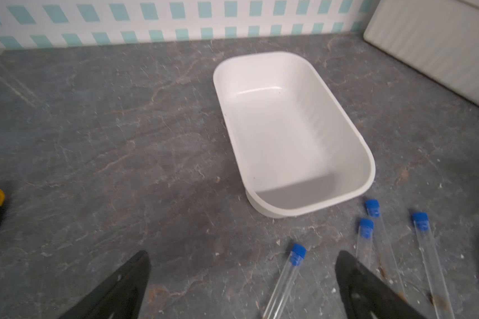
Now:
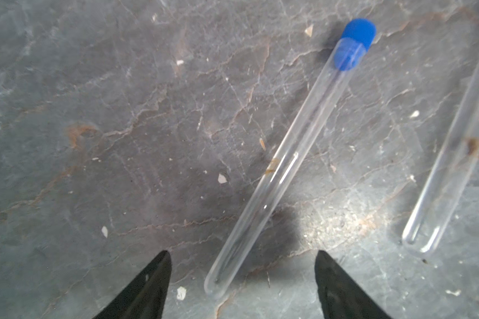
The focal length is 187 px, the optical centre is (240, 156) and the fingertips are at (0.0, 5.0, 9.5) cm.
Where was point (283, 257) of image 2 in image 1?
out of view
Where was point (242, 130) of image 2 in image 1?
[247, 296]
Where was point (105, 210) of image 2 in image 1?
out of view
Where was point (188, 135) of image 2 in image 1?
[217, 297]
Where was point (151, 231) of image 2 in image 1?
out of view
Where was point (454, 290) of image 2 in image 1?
out of view
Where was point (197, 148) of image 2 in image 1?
[221, 307]
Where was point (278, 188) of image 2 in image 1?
out of view
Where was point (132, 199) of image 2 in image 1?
out of view
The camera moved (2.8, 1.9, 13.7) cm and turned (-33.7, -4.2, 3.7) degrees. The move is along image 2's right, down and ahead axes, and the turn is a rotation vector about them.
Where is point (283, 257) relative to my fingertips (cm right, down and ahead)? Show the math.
In image 1: out of view, so can't triangulate
Depth by eye ≈ 11.3 cm
Right of the camera ≈ 2.6 cm
Down from the camera ≈ 5.7 cm
Offset = (right, down, depth) − fingertips = (2.6, 5.7, 11.3) − (0.0, 5.0, 9.5) = (2.6, 0.7, 1.8) cm
If I closed now, would that point be between the fingertips? maybe
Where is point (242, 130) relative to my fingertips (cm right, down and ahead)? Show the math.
In image 1: (247, 296)
Lens distortion: small, but non-square pixels can throw off triangulation
Depth by eye ≈ 10.9 cm
Right of the camera = (x − centre x) × depth / focal length = (242 − 240) × 10.9 / 187 = 0.1 cm
Down from the camera = (y − centre y) × depth / focal length = (130 − 156) × 10.9 / 187 = -1.5 cm
Offset = (right, down, depth) − fingertips = (0.1, -1.5, 10.9) − (0.0, 5.0, 9.5) = (0.1, -6.5, 1.4) cm
If I closed now, would that point be between the fingertips? no
